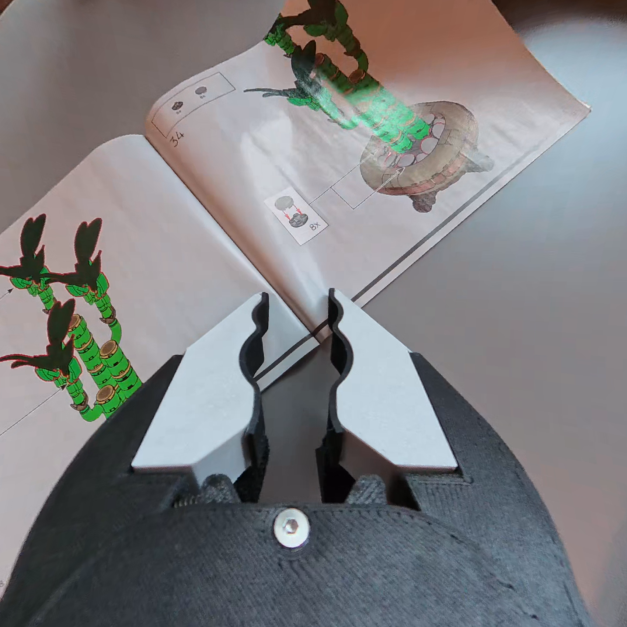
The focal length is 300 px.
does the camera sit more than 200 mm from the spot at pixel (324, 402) nope
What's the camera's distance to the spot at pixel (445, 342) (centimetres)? 14.7 cm
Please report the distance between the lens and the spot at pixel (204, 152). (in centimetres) 18.2 cm
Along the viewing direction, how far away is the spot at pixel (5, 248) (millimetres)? 175 mm
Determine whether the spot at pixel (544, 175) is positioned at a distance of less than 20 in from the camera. yep
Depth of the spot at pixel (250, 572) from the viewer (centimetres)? 4.4 cm
